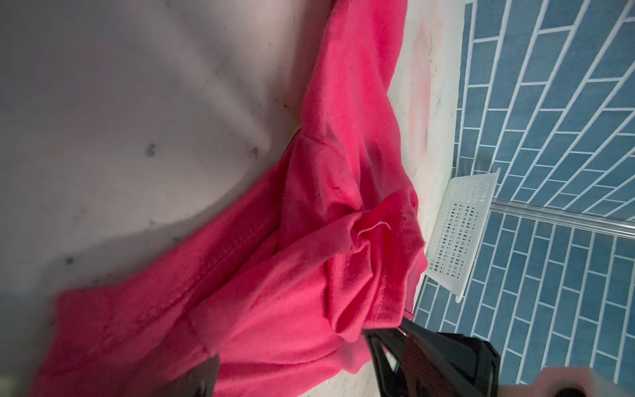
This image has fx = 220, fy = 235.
> how far away is the spot at pixel (305, 339) from the camera in this shot
It's 12.6cm away.
> How much distance separates the camera from the spot at pixel (153, 84)?
Maybe 6.1cm.
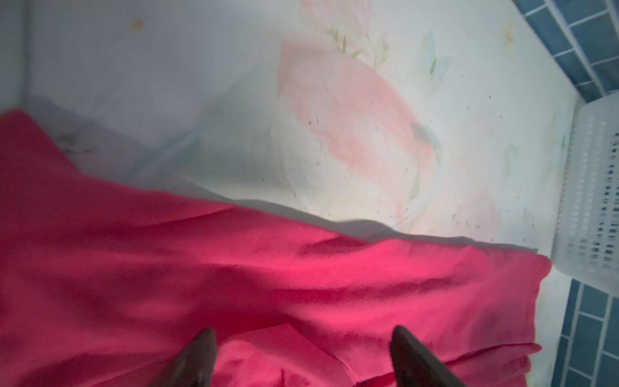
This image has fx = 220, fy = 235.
> how far away is the spot at pixel (215, 88) from the camera in this shot
It's 12.0cm away.
> How much distance separates the camera from the spot at pixel (112, 110)?
Maybe 10.0cm.
